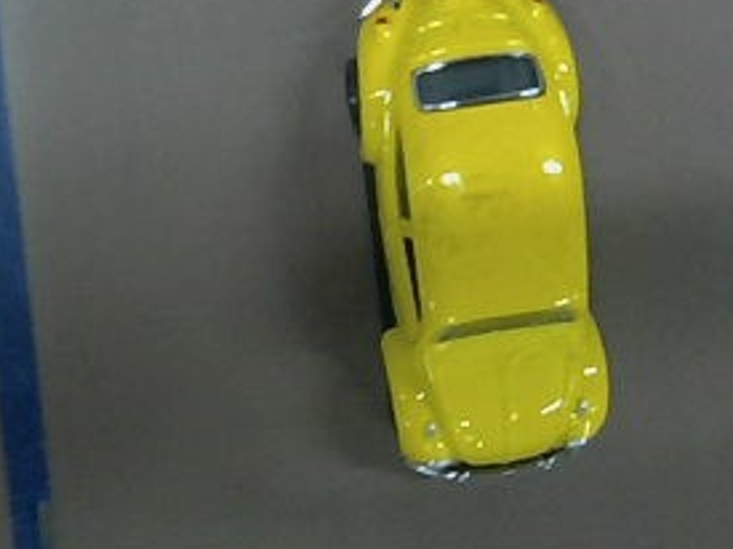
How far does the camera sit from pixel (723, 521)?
12.0 in
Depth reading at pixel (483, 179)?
9.7 in
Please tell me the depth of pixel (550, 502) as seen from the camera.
11.8 in
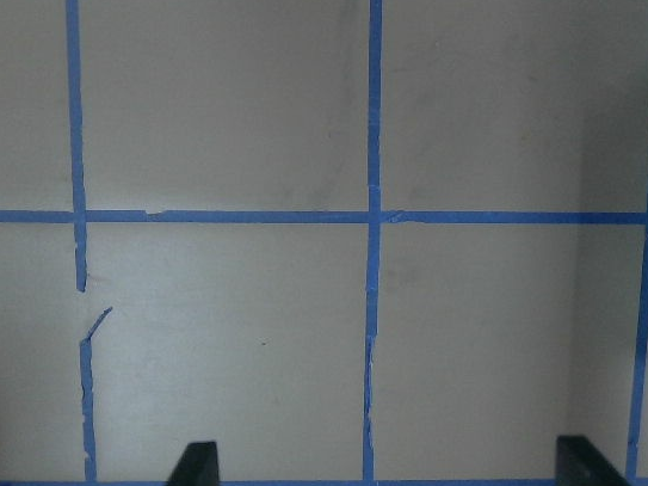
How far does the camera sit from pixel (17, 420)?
19.4 in
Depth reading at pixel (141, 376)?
19.2 in
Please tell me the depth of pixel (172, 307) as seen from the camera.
18.9 in
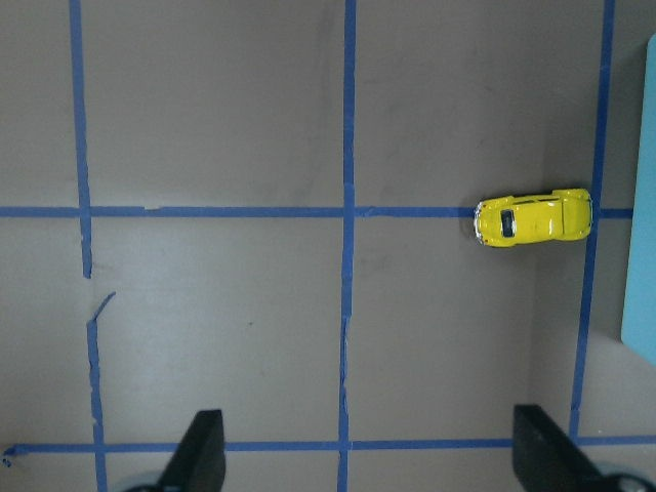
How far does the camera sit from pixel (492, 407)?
19.2 in
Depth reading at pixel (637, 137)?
17.8 in
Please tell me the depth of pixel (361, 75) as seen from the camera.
17.1 in
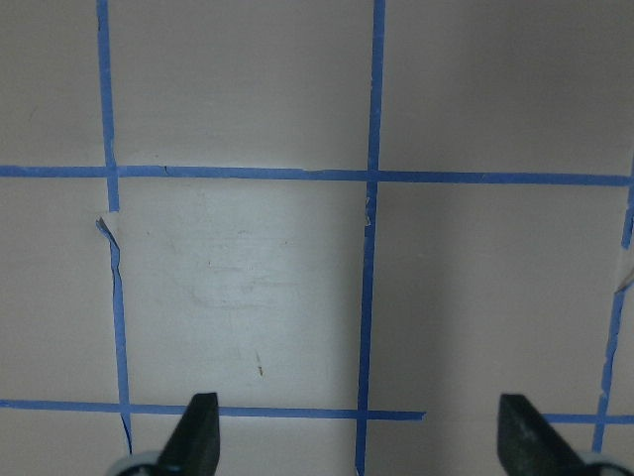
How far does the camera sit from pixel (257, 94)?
16.3 in
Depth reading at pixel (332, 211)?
17.0 in
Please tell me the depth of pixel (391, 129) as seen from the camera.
16.4 in
